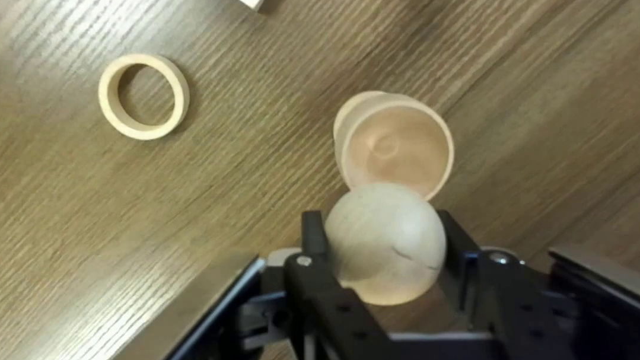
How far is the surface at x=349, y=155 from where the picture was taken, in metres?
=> 0.180
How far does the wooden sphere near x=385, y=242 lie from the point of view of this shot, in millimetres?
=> 139
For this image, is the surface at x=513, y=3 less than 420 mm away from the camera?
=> Yes
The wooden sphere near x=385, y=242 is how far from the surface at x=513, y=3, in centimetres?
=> 15.2
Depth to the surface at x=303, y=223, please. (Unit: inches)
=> 6.0
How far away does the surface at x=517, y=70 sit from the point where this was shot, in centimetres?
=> 22.9
